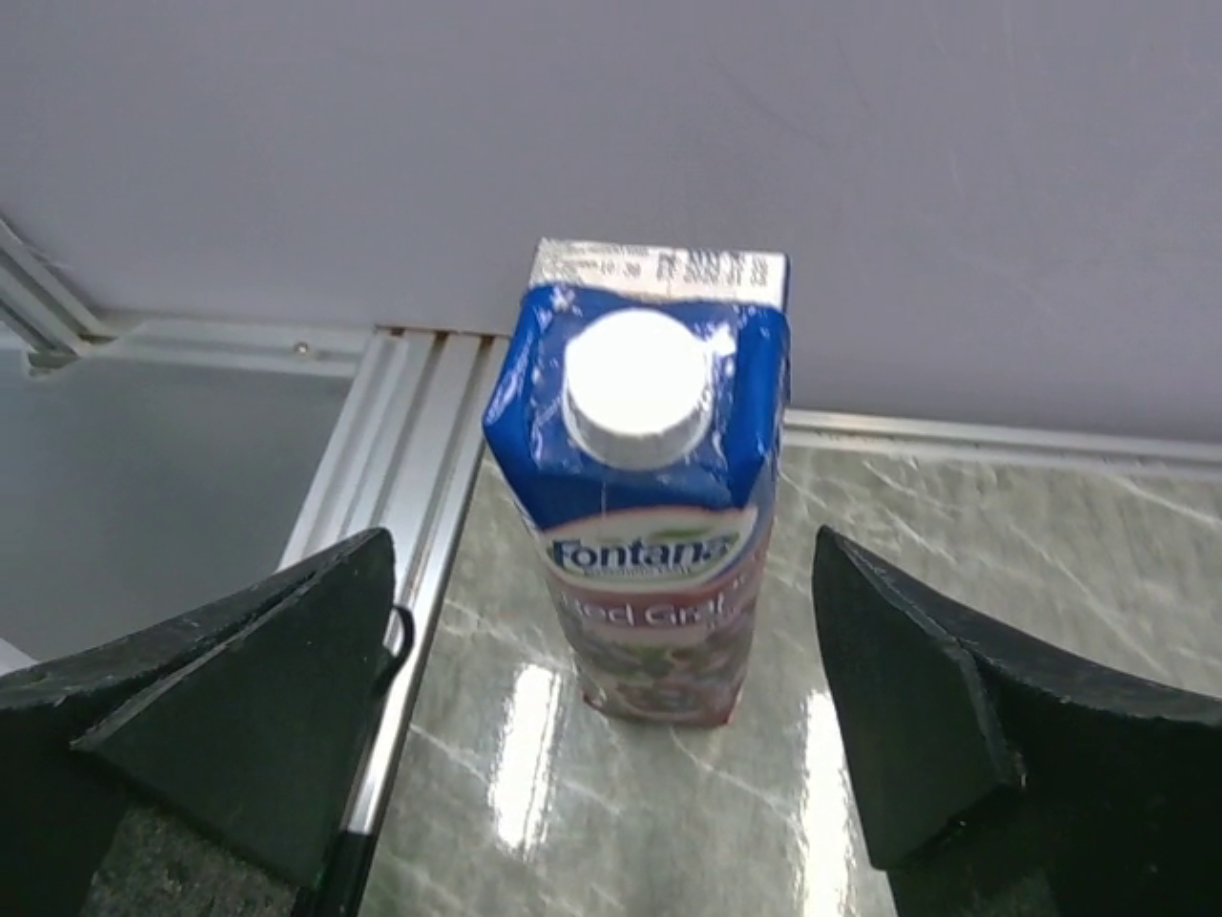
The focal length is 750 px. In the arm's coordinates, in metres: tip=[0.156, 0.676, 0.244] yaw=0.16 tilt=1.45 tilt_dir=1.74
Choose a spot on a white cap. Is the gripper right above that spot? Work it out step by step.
White cap: pixel (638, 371)
Going straight down, the gripper lands at: (644, 765)
Error right in the image ~ 0.009 m
Error up in the image ~ 0.031 m
Image right, in the arm's axes = (cos(yaw), sin(yaw)) = (cos(0.16), sin(0.16)) = (0.987, 0.159)
Image up, in the arm's axes = (-sin(yaw), cos(yaw)) = (-0.159, 0.987)
Move = error right * image right + error up * image up = 0.009 * (0.987, 0.159) + 0.031 * (-0.159, 0.987) = (0.004, 0.032) m
Goal = tip + move = (0.156, 0.676) + (0.004, 0.032) = (0.160, 0.708) m
Length of the move = sqrt(0.004**2 + 0.032**2) = 0.032 m
Lined up (within 0.02 m)? 0.032 >= 0.02, so no
